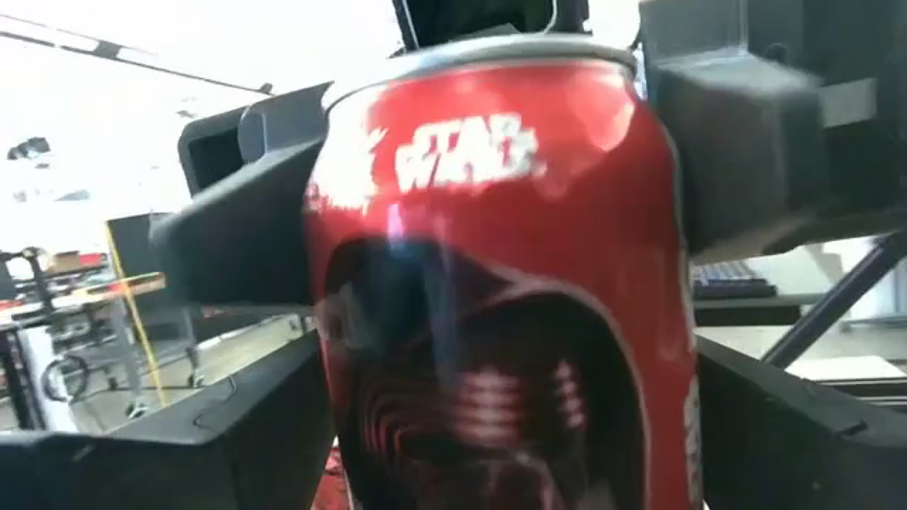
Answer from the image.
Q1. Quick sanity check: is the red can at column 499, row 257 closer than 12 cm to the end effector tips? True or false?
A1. true

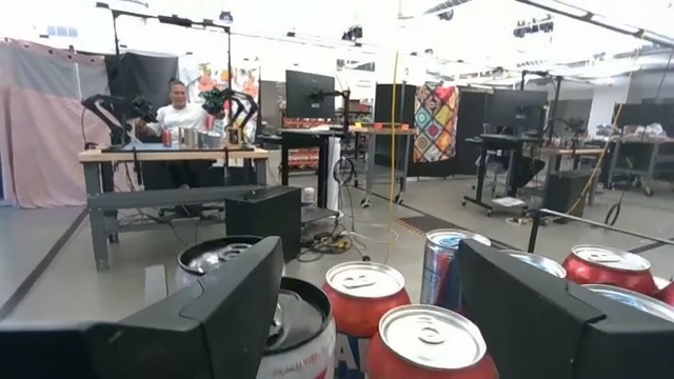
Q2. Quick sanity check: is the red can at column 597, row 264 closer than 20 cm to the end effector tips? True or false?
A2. false

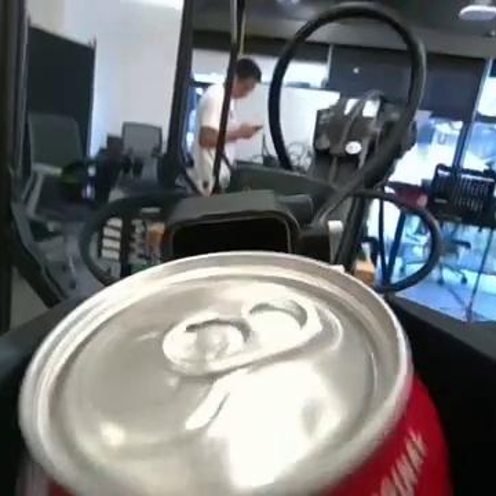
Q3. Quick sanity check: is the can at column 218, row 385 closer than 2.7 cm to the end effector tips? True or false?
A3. false

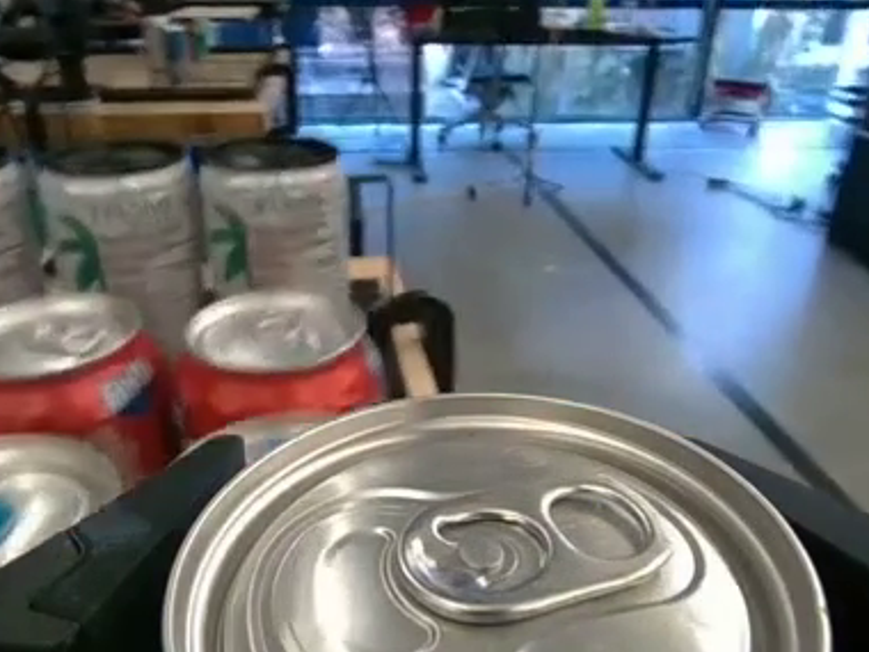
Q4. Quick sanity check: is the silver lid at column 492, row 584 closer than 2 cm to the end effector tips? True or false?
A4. false

